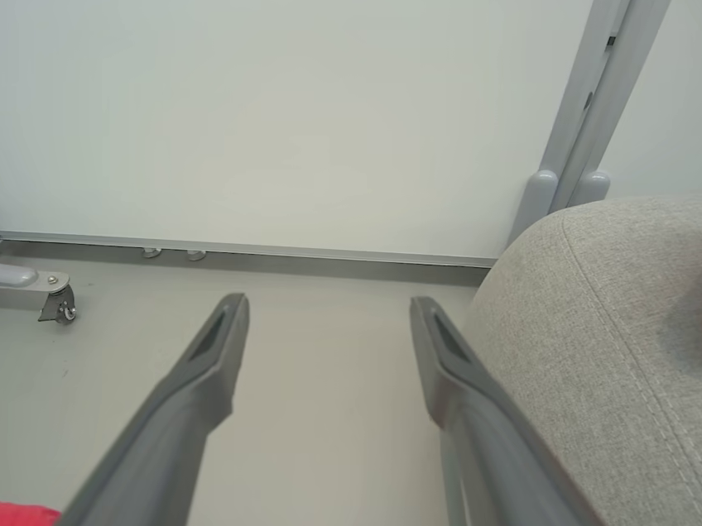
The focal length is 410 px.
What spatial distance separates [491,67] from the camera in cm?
50.6

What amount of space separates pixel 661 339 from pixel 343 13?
447 mm

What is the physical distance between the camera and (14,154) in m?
0.60

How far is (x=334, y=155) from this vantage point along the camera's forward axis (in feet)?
1.91

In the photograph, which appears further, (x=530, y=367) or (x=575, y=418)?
(x=530, y=367)

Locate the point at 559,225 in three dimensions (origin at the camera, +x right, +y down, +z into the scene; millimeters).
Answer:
(161, -29, 332)

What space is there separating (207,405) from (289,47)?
0.51 metres

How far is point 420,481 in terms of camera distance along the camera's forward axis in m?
0.48

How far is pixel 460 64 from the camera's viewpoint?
50.4cm

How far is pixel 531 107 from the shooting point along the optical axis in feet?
1.75

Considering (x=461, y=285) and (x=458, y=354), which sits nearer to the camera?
(x=458, y=354)

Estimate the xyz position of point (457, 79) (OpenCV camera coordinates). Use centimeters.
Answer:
(12.9, -22.4, 51.5)

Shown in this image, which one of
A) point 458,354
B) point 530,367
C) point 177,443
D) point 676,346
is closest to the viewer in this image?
point 177,443

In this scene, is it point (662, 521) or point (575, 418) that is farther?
point (575, 418)

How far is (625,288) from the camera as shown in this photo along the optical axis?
0.838 feet

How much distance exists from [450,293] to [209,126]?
1.547 feet

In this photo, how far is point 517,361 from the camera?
0.29 metres

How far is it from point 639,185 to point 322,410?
53.5cm

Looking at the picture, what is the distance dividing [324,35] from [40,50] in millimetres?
384

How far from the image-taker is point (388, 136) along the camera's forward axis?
0.56 m

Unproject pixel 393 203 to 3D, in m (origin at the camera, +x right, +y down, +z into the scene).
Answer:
(0.063, -0.090, 0.626)

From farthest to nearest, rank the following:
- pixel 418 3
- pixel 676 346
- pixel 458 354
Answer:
pixel 418 3
pixel 676 346
pixel 458 354

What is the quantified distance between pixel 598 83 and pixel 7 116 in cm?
82.1
